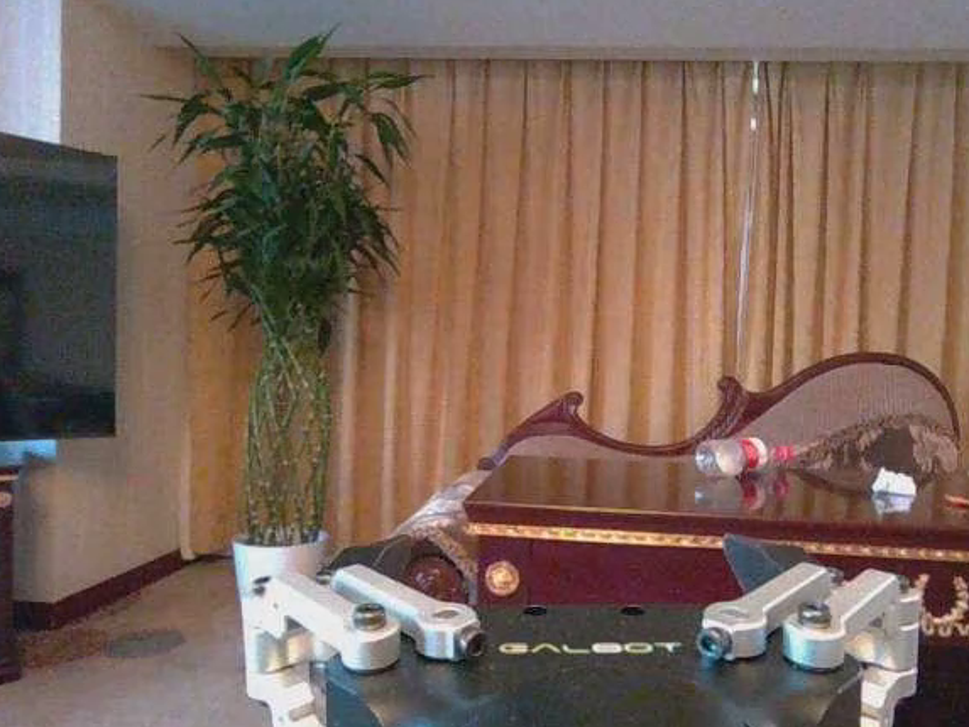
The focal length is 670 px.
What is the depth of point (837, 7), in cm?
235.4
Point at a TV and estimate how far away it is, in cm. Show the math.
Position in the image: (53, 191)
Opposite edges: (54, 144), (54, 438)
Span in the image = 438 - 144 = 294 px
True span ~ 93.9 cm
Distance = focal length * true span / span in the image = 670 * 93.9 / 294 = 214.0 cm
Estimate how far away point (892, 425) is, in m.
2.126
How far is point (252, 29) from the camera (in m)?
2.652
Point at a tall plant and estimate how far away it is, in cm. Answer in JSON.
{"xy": [290, 225], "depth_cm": 225.4}
